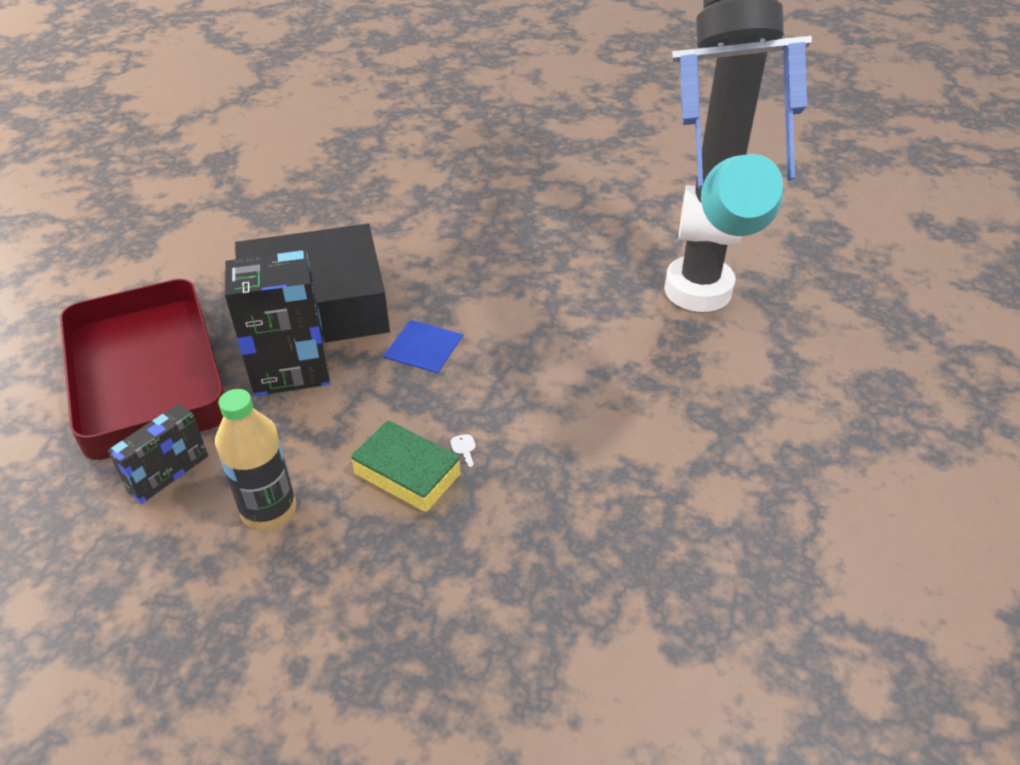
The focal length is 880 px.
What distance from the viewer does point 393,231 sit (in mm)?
1362

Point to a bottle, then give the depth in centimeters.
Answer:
[253, 463], 88.5 centimeters

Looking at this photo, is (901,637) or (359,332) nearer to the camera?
(901,637)

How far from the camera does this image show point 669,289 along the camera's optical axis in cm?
122.9

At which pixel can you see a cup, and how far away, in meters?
(742, 195), 0.730 meters

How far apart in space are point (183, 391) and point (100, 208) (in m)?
0.48

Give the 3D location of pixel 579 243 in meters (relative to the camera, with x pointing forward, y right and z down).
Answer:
(1.338, 0.105, -0.210)

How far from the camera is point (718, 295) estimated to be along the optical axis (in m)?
1.20

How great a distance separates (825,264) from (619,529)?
23.17 inches

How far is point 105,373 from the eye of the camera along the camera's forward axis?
1131 mm

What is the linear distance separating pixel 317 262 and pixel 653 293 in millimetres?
467

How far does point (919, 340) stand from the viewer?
1.18 meters

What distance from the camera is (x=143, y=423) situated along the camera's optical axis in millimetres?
1020

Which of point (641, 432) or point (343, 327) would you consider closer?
point (641, 432)

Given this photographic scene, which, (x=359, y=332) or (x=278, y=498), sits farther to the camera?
(x=359, y=332)

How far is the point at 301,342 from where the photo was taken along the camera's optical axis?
3.487 feet

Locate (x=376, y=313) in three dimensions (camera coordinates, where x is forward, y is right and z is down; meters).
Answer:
(1.163, -0.176, -0.091)

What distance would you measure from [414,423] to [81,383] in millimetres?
432

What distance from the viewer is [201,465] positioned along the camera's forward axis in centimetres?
102.5
